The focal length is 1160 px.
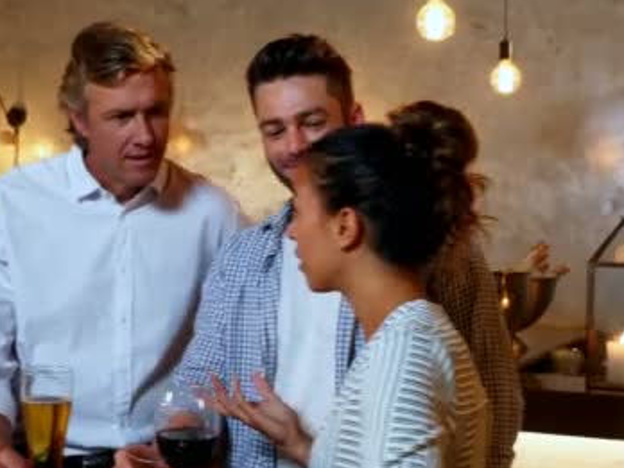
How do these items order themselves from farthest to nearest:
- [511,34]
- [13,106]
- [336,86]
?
[13,106] → [511,34] → [336,86]

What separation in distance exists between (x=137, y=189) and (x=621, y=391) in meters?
1.55

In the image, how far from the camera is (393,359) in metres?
1.40

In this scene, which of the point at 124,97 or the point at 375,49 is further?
the point at 375,49

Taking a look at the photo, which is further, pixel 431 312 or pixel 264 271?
pixel 264 271

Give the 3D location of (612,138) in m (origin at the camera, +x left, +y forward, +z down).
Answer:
(-1.26, 4.88, -0.40)

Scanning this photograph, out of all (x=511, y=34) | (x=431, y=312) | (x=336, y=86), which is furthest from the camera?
(x=511, y=34)

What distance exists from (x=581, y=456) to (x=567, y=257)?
188 cm

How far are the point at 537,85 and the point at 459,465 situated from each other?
377 cm

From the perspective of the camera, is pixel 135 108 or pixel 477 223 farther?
pixel 135 108

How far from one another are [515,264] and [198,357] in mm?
3244

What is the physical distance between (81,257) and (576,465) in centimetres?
164

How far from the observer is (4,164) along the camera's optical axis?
6.57 meters

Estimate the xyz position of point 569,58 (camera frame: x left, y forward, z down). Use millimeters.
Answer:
(-1096, 4956, -748)

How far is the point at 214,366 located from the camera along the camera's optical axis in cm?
201

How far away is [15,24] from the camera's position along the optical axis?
6512 millimetres

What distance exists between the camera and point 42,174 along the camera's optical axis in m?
2.34

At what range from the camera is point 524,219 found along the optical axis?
5.09 meters

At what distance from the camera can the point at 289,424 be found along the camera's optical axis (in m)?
1.70

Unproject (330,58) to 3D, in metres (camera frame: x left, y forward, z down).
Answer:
(-0.03, 2.02, -0.31)

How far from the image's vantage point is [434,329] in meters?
1.46

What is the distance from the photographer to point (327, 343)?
1.95m

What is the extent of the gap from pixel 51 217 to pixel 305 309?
2.01ft
